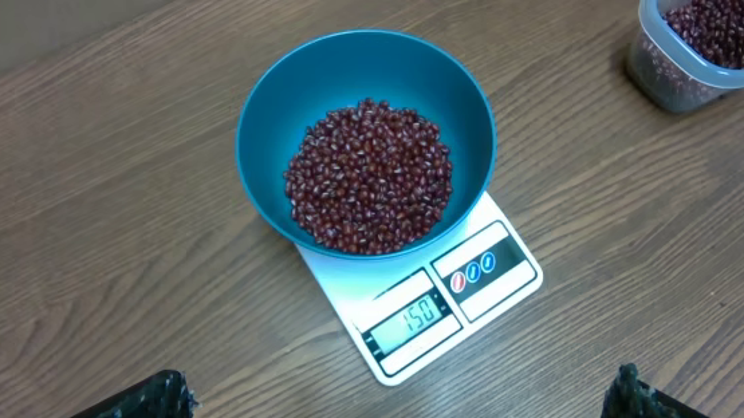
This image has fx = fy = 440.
What's the approach distance from the fingertips to the blue bowl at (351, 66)?
Looks like 28.2 cm.

How far to the side of the end effector does the white scale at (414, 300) lie?
Something like 0.9 cm right.

up or down, gripper frame, gripper line to the blue bowl, how far
Estimate: 4.7 cm up.

Which direction, left or right, aligns the end effector with the blue bowl?
Pretty sure it's left.

how far is the white scale in front of gripper along the direction its pointing
Roughly 20.7 cm.

